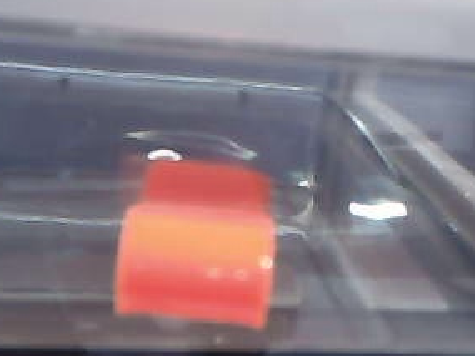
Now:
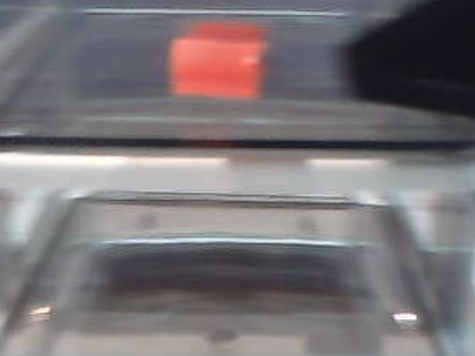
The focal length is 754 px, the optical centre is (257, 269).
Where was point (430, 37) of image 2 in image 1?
moved
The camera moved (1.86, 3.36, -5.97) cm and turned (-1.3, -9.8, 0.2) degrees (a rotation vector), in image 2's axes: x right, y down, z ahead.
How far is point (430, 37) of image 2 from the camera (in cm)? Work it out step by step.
Same point in image 1: it moved, so can't triangulate
Depth by eye ≈ 14.1 cm
